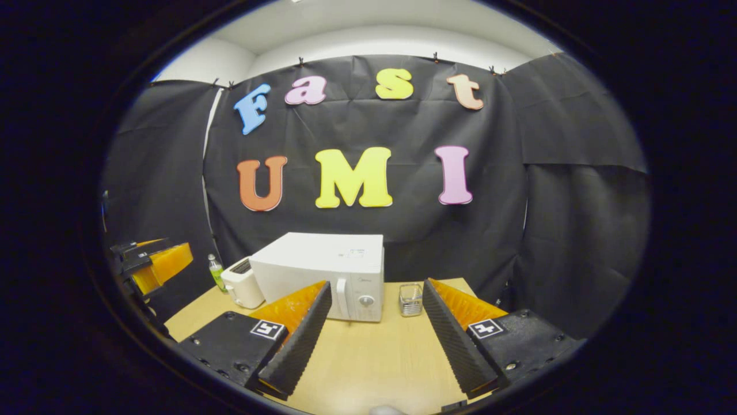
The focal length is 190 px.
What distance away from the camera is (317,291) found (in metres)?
0.125

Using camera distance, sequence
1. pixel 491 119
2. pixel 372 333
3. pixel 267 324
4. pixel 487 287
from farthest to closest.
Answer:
pixel 487 287 → pixel 491 119 → pixel 372 333 → pixel 267 324

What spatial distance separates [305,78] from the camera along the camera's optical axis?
28.54 inches

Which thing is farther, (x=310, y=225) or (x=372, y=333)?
(x=310, y=225)

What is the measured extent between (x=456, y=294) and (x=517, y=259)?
110.8 centimetres

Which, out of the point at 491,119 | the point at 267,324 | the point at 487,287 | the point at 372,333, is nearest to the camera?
the point at 267,324

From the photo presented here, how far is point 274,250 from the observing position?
58.6 centimetres

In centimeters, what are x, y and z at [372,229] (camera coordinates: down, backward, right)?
(9.6, -88.0, 1.1)

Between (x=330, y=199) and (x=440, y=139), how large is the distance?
62.7 cm

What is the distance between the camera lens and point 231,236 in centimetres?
87.9

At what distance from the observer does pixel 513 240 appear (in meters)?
0.812

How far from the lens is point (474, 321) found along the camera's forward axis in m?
0.072

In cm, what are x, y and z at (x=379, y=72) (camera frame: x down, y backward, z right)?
(-85.0, -72.6, 4.9)

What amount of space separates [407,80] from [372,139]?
44.8cm

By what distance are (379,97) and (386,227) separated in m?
0.747

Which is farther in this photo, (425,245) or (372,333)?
(425,245)

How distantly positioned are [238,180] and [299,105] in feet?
1.843

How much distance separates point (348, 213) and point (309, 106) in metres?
0.665

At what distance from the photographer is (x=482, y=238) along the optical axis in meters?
0.837

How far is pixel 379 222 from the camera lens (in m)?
0.871

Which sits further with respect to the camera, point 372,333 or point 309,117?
point 309,117

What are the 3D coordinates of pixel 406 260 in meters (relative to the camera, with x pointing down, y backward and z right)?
(0.276, -0.891, 0.182)

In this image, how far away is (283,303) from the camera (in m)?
0.100
